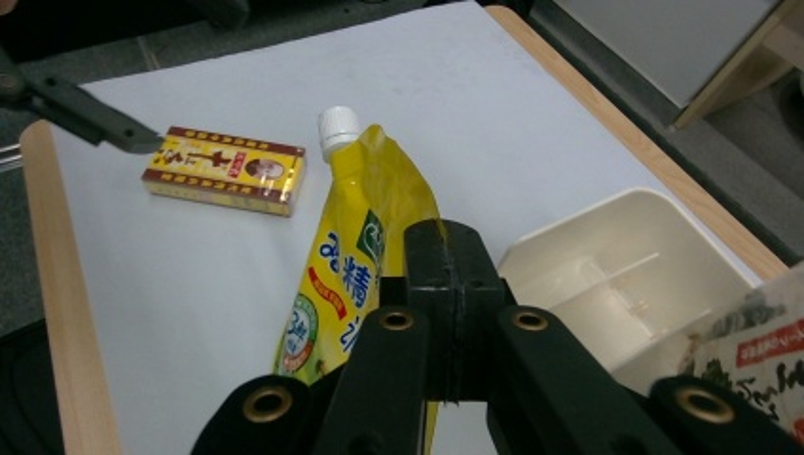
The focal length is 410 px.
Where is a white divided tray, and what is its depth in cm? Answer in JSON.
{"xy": [619, 302], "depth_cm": 33.0}
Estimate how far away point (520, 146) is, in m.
0.414
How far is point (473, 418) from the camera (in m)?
0.279
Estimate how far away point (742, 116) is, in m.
1.417
